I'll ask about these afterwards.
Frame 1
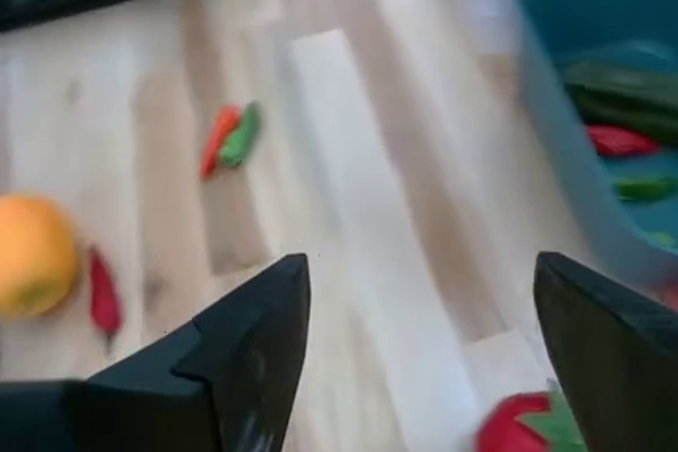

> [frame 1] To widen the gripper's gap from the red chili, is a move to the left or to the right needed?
right
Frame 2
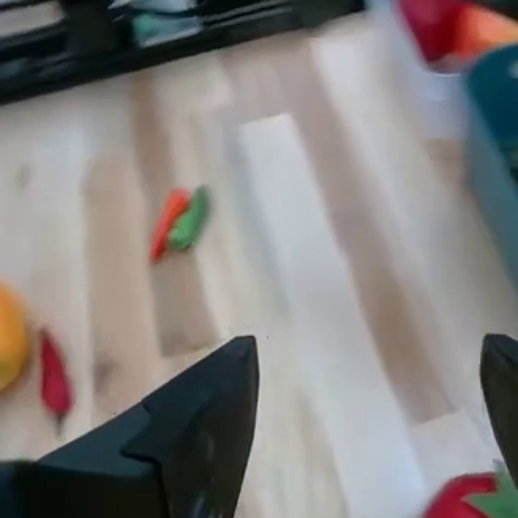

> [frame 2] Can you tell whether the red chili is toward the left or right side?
left
